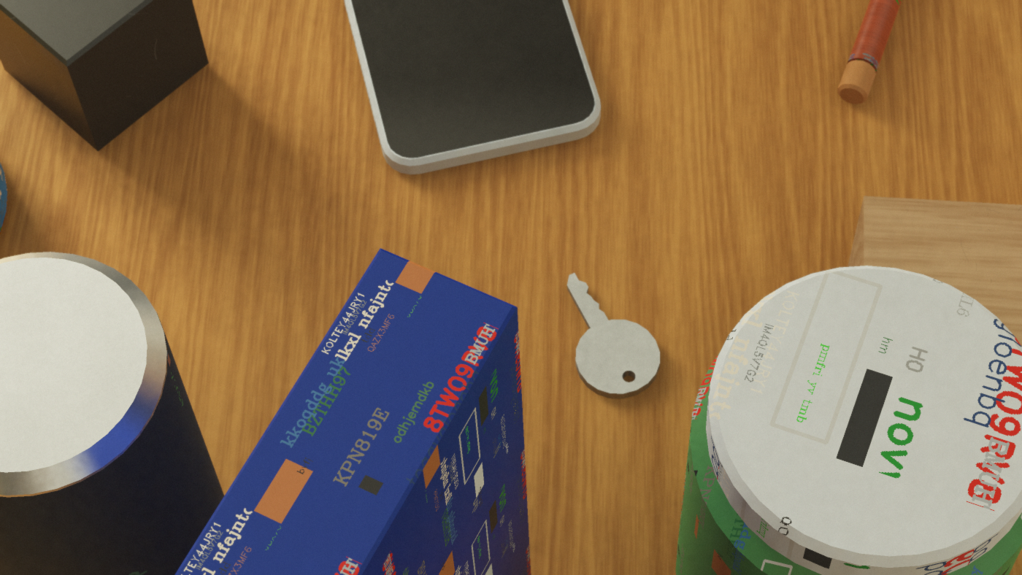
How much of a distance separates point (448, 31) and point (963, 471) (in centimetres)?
26.7

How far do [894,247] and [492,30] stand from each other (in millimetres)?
166

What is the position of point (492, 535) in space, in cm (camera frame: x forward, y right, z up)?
(49.6, -0.5, -6.1)

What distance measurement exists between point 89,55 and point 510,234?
142 mm

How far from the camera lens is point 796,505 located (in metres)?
0.467

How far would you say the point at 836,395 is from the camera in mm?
481

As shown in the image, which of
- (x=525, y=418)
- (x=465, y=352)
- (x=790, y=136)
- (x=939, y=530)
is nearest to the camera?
(x=465, y=352)

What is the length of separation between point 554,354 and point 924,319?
15.2cm

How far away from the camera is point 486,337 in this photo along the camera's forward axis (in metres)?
0.425

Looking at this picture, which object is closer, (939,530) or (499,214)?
(939,530)

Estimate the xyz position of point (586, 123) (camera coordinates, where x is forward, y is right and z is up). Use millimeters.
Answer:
(648, 24, 53)

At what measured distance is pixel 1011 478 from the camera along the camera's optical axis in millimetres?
469

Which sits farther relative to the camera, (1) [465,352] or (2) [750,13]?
(2) [750,13]

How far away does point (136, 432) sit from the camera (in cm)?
47.2

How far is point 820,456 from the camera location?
1.553 ft

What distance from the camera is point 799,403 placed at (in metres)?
0.481

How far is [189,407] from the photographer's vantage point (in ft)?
1.686
